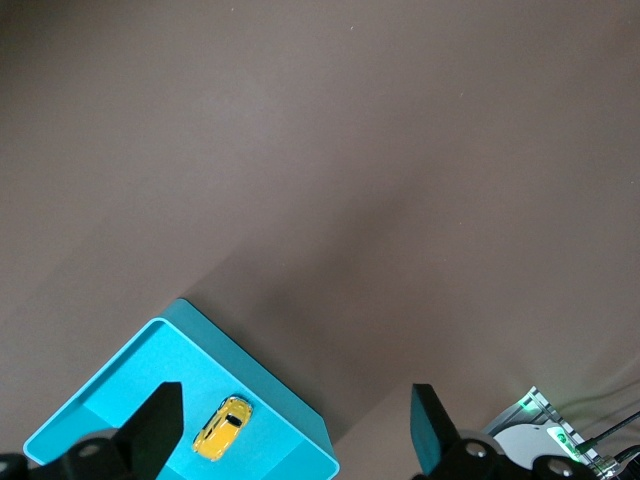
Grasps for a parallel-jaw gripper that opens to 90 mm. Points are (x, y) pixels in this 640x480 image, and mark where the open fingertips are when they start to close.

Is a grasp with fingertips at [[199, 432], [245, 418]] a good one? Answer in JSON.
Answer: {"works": false, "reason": "too_narrow"}

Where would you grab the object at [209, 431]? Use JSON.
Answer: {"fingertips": [[203, 412], [241, 438]]}

